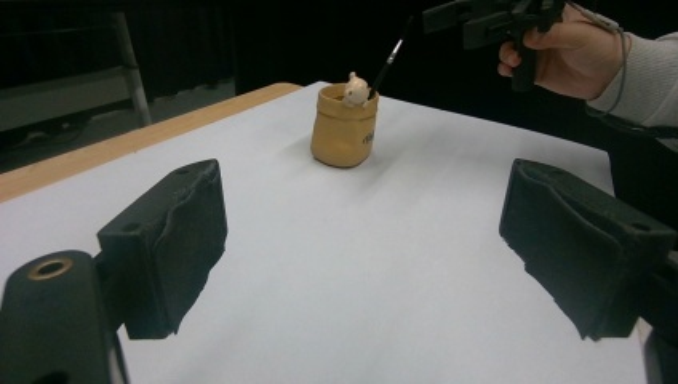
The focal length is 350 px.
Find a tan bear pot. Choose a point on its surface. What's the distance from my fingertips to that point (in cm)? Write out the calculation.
Where the fingertips would meet: at (369, 198), depth ~ 11.2 cm
Tan bear pot: at (342, 138), depth ~ 39.6 cm
Ahead = object depth - fingertip depth = 39.6 - 11.2 = 28.4 cm
Right of the fingertips ~ -0.5 cm
Down from the fingertips ~ -6.3 cm
Distance = sqrt(ahead**2 + right**2 + down**2) = sqrt(28.4**2 + (-0.5)**2 + (-6.3)**2) = 29.1 cm
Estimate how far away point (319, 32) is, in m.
1.190
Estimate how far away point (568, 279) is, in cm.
7.8
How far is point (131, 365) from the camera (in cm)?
20.3
